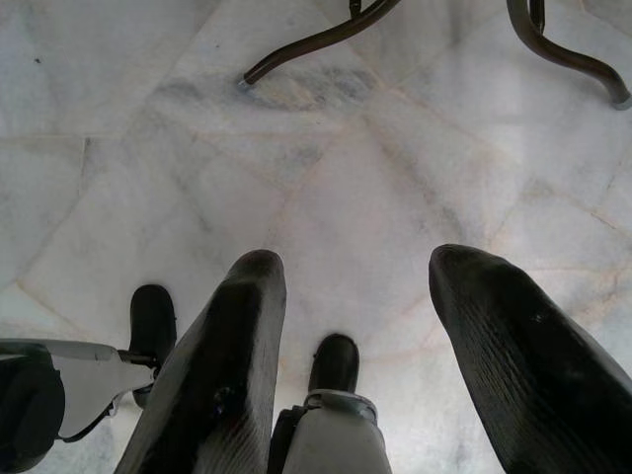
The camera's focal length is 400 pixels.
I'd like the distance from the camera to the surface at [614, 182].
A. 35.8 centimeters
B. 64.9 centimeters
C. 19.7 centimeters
B
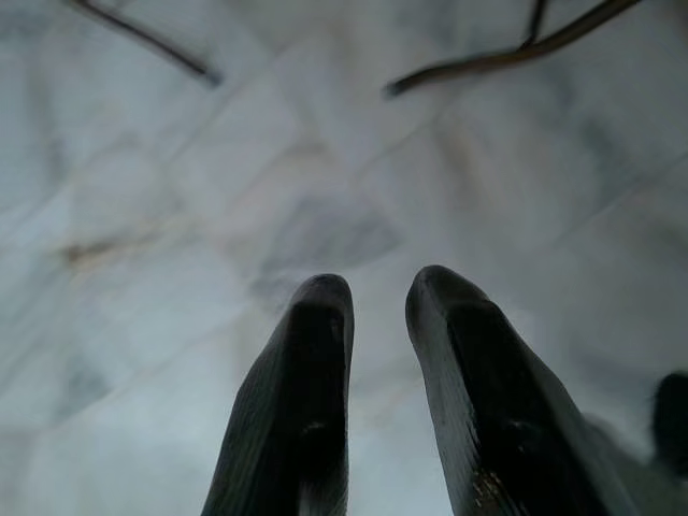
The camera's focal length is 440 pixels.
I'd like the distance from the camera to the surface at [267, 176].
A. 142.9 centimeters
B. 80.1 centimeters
B
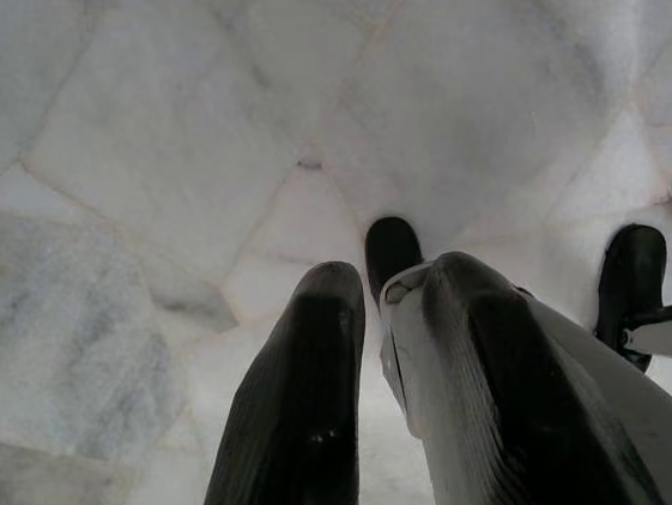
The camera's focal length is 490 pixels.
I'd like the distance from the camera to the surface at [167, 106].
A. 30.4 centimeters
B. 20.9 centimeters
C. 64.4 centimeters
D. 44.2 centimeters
C
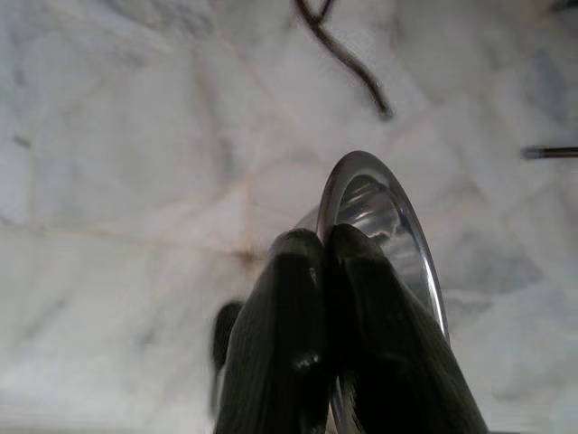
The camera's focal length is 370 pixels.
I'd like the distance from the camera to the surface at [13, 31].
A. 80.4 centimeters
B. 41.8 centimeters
A
